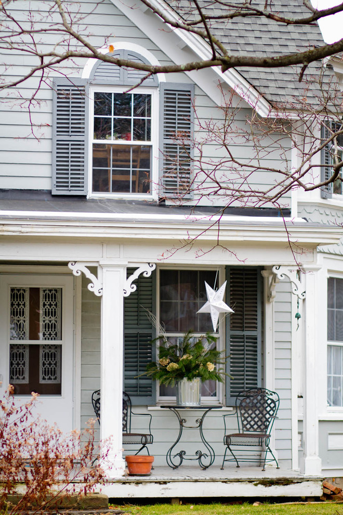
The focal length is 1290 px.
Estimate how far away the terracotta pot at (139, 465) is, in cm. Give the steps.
Opposite edges: (125, 460), (153, 460)
Physical span ≈ 33.4 cm
Apparent span = 153 − 125 = 28 px
Depth = focal length × physical span / apparent span = 1290 × 33.4 / 28 = 1538.8 cm
